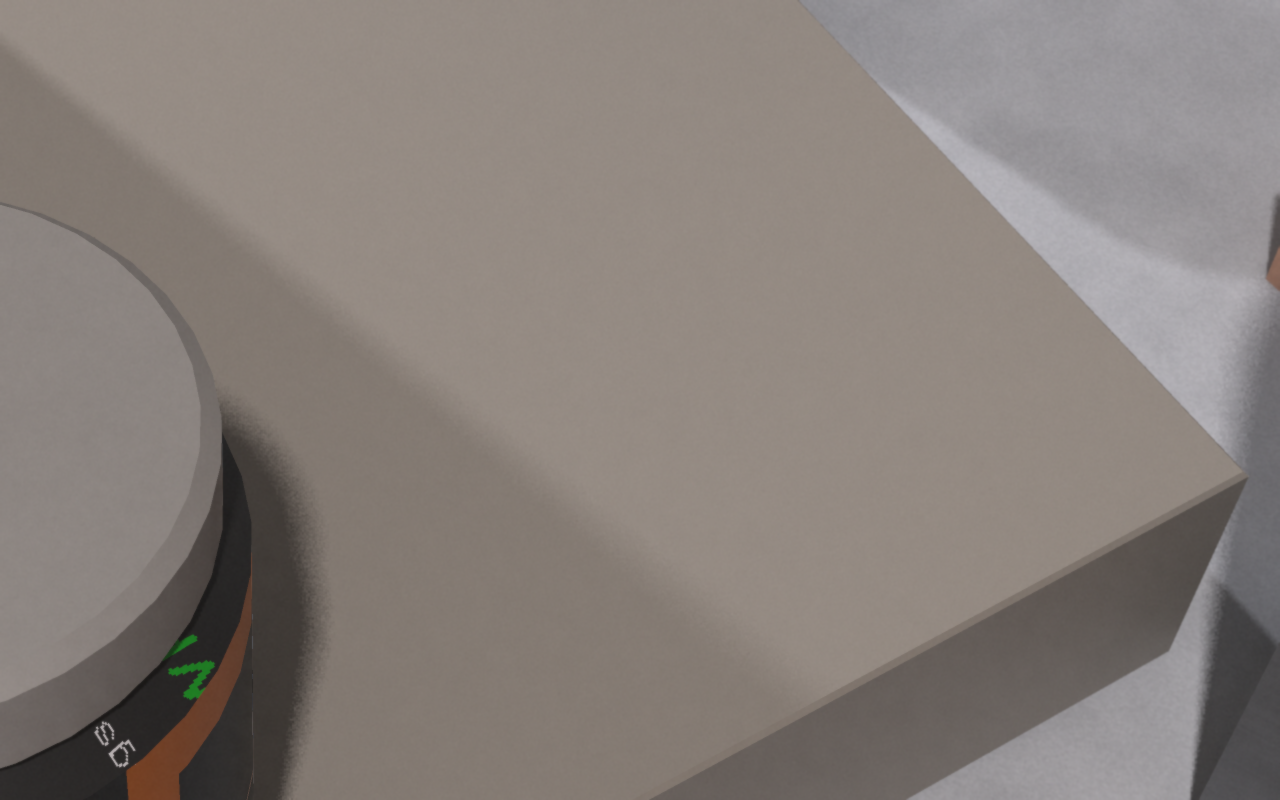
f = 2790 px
**Question:** What's the distance from my viewpoint to the spot at pixel (385, 647), in m?
**Answer:** 0.380

**Question:** Distance, the spot at pixel (531, 65) to the spot at pixel (1219, 167), in m?
**Answer:** 0.146

**Question:** Is the spot at pixel (195, 84) less than 0.7 metres away from where the picture was taken? Yes or no?
**Answer:** Yes

